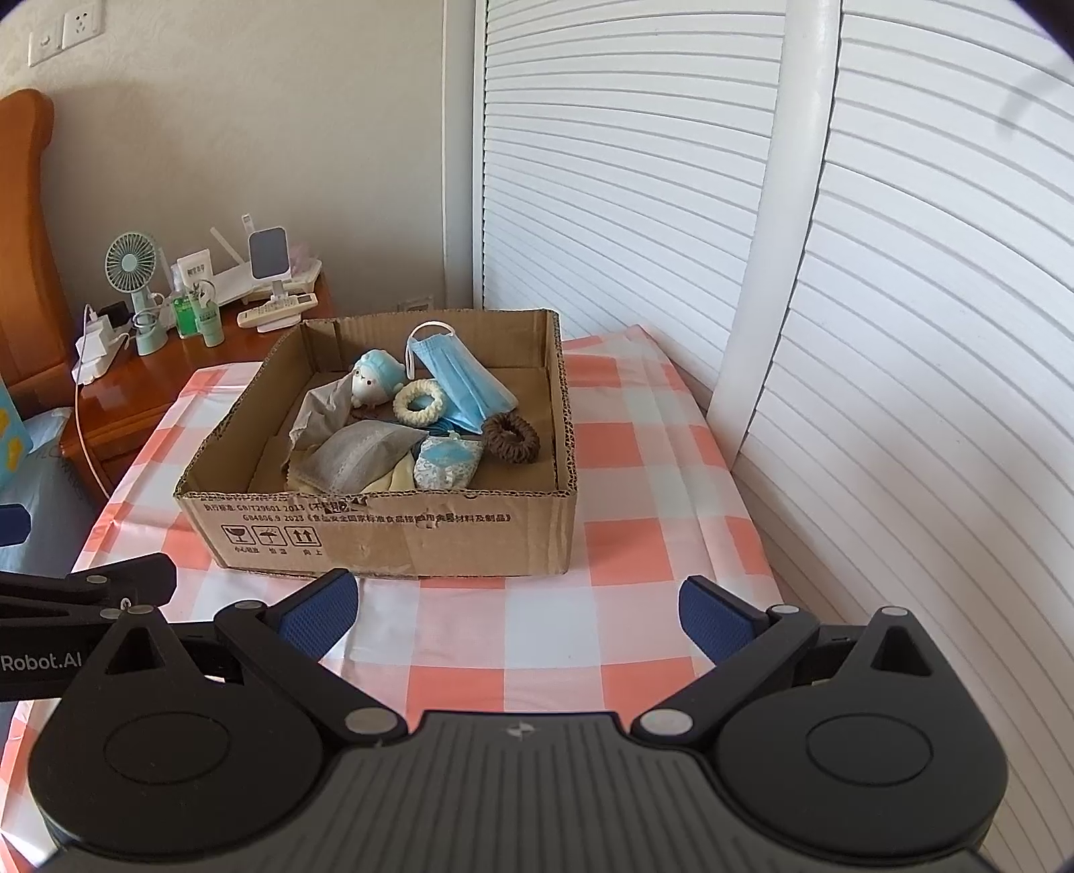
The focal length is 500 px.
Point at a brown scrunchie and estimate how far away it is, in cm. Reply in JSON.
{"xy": [512, 438], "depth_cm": 37.5}
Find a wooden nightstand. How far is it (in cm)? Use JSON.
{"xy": [128, 401], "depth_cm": 57.0}
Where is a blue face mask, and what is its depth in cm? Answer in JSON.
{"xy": [475, 392], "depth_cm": 39.2}
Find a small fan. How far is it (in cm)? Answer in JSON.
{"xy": [132, 256], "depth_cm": 58.3}
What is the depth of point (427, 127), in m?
0.837
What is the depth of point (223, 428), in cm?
32.6
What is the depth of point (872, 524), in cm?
31.5
